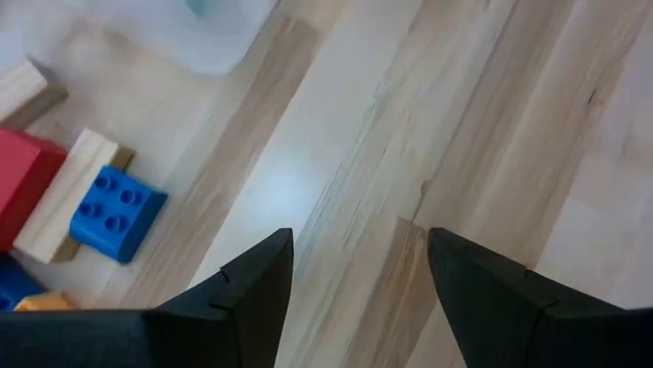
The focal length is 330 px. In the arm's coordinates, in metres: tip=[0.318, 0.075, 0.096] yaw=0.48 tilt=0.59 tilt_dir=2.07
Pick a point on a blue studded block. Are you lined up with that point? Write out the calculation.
Blue studded block: pixel (116, 213)
Spot straight below the gripper: (349, 255)
Gap right in the image ≈ -0.128 m
Gap up in the image ≈ 0.021 m
Image right, in the arm's axes = (cos(yaw), sin(yaw)) = (cos(0.48), sin(0.48)) = (0.887, 0.462)
Image up, in the arm's axes = (-sin(yaw), cos(yaw)) = (-0.462, 0.887)
Move = gap right * image right + gap up * image up = -0.128 * (0.887, 0.462) + 0.021 * (-0.462, 0.887) = (-0.123, -0.041) m
New position = tip + move = (0.318, 0.075) + (-0.123, -0.041) = (0.195, 0.034) m
Length of the move = sqrt((-0.123)^2 + (-0.041)^2) = 0.130 m
Lined up (within 0.02 m)? 0.130 >= 0.02, so no
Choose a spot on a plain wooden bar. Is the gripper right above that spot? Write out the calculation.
Plain wooden bar: pixel (62, 194)
Spot straight below the gripper: (349, 255)
Gap right in the image ≈ -0.161 m
Gap up in the image ≈ 0.032 m
Image right, in the arm's axes = (cos(yaw), sin(yaw)) = (cos(0.48), sin(0.48)) = (0.887, 0.462)
Image up, in the arm's axes = (-sin(yaw), cos(yaw)) = (-0.462, 0.887)
Move = gap right * image right + gap up * image up = -0.161 * (0.887, 0.462) + 0.032 * (-0.462, 0.887) = (-0.158, -0.046) m
New position = tip + move = (0.318, 0.075) + (-0.158, -0.046) = (0.160, 0.029) m
Length of the move = sqrt((-0.158)^2 + (-0.046)^2) = 0.165 m
Lined up (within 0.02 m)? 0.165 >= 0.02, so no
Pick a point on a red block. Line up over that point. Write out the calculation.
Red block: pixel (21, 184)
Spot straight below the gripper: (349, 255)
Gap right in the image ≈ -0.173 m
Gap up in the image ≈ 0.035 m
Image right, in the arm's axes = (cos(yaw), sin(yaw)) = (cos(0.48), sin(0.48)) = (0.887, 0.462)
Image up, in the arm's axes = (-sin(yaw), cos(yaw)) = (-0.462, 0.887)
Move = gap right * image right + gap up * image up = -0.173 * (0.887, 0.462) + 0.035 * (-0.462, 0.887) = (-0.170, -0.049) m
New position = tip + move = (0.318, 0.075) + (-0.170, -0.049) = (0.148, 0.026) m
Length of the move = sqrt((-0.170)^2 + (-0.049)^2) = 0.177 m
Lined up to begin with (within 0.02 m)? 0.177 >= 0.02, so no
